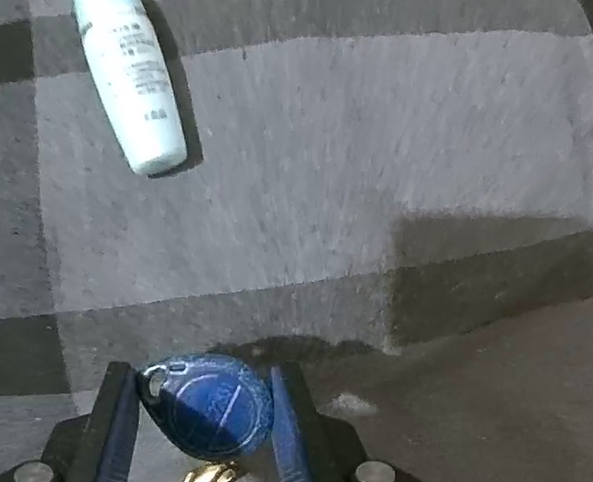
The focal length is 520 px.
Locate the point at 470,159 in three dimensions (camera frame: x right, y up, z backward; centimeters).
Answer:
(6.7, 3.0, -18.8)

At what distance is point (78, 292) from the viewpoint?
161mm

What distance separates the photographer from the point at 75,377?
0.158m

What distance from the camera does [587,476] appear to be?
179 mm

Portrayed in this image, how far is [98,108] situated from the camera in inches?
6.69

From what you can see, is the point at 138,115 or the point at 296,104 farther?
the point at 296,104

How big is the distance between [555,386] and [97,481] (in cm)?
17.7

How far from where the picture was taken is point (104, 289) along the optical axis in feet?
0.534

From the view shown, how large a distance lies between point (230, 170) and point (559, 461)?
0.571 feet

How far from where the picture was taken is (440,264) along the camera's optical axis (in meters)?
0.182

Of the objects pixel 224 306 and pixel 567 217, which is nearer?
pixel 224 306

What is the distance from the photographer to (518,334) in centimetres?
18.3

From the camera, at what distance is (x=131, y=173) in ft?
0.554

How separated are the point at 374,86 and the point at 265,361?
106 mm

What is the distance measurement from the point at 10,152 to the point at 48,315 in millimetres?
61

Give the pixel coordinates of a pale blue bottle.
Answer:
(131, 66)

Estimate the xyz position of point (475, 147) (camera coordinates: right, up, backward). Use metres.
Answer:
(0.070, 0.035, -0.188)

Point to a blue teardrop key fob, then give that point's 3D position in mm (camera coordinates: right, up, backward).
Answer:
(214, 406), at (-18, -38, -113)

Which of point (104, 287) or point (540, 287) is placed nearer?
point (104, 287)
